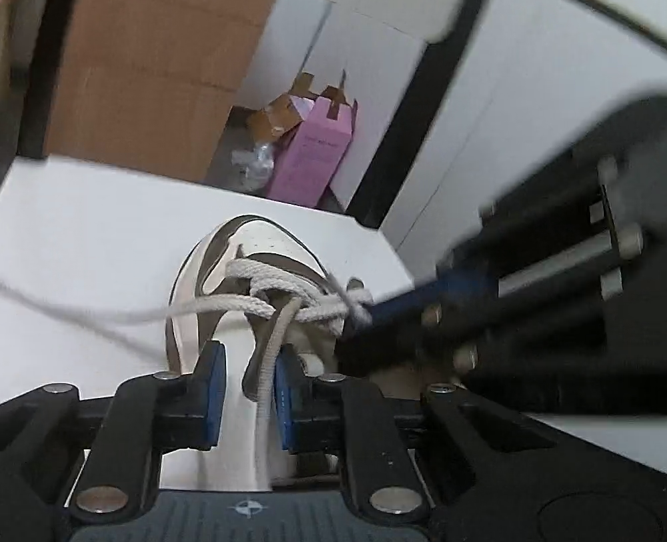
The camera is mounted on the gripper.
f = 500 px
Distance of the spot at pixel (403,259) from the lens? Tell me briefly.
It's roughly 0.990m from the lens.
Distance of the spot at pixel (355,468) from the lens? Tell me briefly.
It's roughly 0.071m from the lens.
Distance of the spot at pixel (435,57) from the lens? Tell me briefly.
It's roughly 0.415m from the lens.
